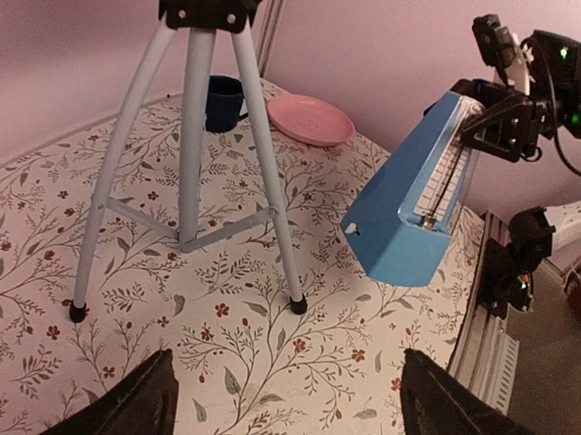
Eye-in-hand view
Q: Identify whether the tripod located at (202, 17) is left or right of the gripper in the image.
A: Should be left.
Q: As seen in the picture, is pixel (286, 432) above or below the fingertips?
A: Pixel (286, 432) appears below the fingertips in the picture.
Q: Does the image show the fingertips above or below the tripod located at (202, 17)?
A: The fingertips appear below the tripod located at (202, 17) in the image.
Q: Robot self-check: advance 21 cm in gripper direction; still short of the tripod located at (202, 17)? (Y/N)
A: N.
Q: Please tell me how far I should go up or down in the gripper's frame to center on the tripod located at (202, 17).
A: You'd move 12.8 cm up.
